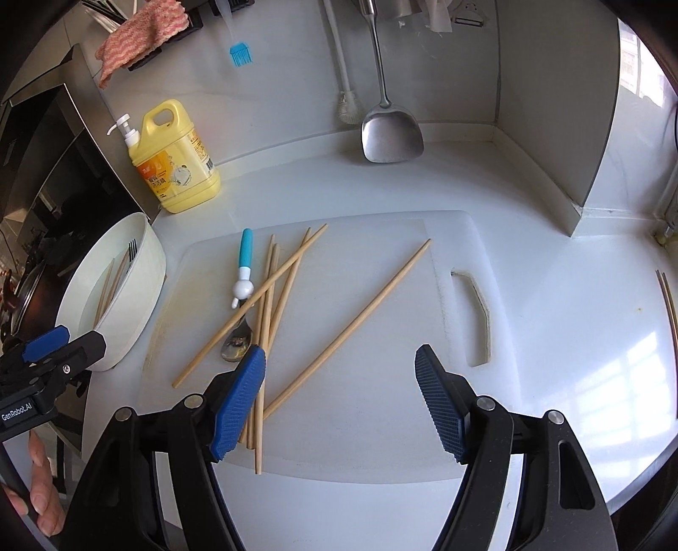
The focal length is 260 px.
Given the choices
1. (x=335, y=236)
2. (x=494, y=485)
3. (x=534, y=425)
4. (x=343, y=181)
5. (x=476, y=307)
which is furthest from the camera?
(x=343, y=181)

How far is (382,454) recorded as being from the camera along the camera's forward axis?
16.3cm

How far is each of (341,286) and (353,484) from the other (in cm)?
17.7

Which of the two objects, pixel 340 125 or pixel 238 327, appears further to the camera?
pixel 340 125

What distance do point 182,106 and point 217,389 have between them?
1.706ft

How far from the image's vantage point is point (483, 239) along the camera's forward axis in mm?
265

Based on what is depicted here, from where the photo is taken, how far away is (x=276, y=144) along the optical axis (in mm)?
429

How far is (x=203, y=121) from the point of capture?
36.9 centimetres

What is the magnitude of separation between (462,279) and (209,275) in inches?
11.51

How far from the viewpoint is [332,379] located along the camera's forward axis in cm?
20.2

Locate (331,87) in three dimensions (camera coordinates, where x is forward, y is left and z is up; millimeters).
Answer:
(342, 16, 339)

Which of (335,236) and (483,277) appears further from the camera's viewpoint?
(335,236)

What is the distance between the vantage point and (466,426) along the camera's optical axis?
2.59 inches

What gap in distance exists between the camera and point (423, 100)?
0.352m

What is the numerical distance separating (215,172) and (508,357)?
1.732 ft

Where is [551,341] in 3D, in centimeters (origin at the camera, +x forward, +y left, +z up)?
(18.4, -20.0, -5.0)

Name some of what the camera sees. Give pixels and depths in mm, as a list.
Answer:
- spoon (242, 292): 251 mm
- cutting board (381, 432): 173 mm

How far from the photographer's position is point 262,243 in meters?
0.311
